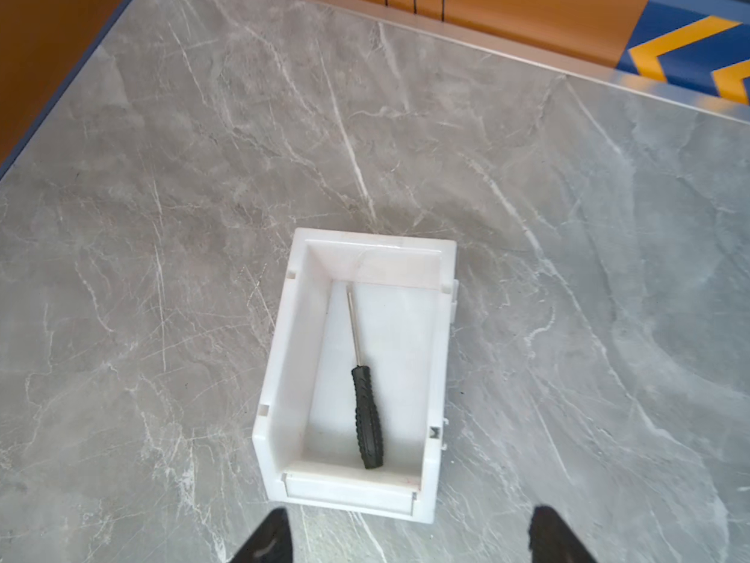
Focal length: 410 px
1. Say the depth of the white bin.
(A) 22 cm
(B) 33 cm
(C) 15 cm
B
2. From this photo, how wide is the white bin?
(A) 5 cm
(B) 12 cm
(C) 8 cm
B
3. The white bin at column 398, row 271 to the screwdriver at column 371, row 441, how far?
(A) 72 cm
(B) 13 cm
(C) 41 cm
(D) 23 cm
B
